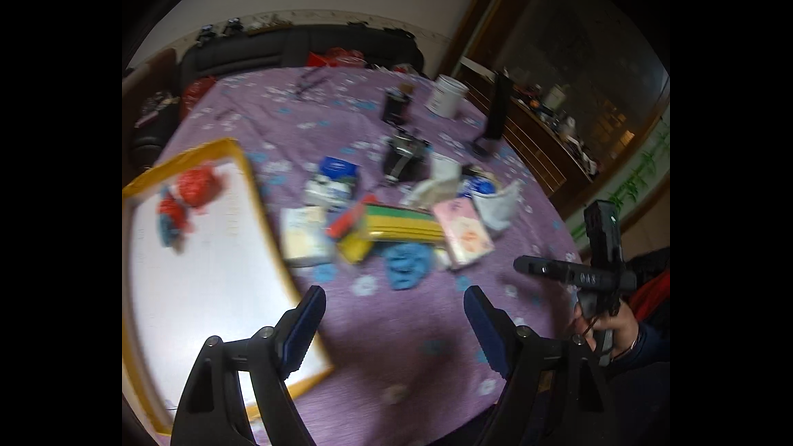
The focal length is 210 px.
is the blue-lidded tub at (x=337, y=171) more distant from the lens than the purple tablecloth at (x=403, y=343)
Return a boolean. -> true
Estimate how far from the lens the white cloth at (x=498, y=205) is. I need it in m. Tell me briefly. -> 0.254 m from the camera.
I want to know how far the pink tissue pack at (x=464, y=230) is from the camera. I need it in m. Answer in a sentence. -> I'd say 0.233 m.
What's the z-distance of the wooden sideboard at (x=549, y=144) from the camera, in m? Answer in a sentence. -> Its depth is about 0.803 m.
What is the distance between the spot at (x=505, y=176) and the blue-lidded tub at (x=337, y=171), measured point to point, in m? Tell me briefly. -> About 0.396 m.
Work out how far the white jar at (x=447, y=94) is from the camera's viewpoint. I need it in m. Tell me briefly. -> Maybe 0.453 m.
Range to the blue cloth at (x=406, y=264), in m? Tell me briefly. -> 0.207 m, roughly.
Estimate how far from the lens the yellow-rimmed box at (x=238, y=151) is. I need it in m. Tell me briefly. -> 0.202 m from the camera.
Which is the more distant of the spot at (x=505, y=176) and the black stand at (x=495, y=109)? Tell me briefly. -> Farther: the spot at (x=505, y=176)
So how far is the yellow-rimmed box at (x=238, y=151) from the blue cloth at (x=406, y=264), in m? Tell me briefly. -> 0.253 m
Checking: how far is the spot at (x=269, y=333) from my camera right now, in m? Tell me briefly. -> Looks like 0.068 m.
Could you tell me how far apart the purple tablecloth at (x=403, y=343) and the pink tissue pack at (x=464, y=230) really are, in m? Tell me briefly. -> 0.141 m
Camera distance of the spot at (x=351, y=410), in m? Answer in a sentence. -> The camera is 0.136 m from the spot at (x=351, y=410).
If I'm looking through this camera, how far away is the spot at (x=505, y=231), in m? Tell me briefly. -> Around 0.338 m.
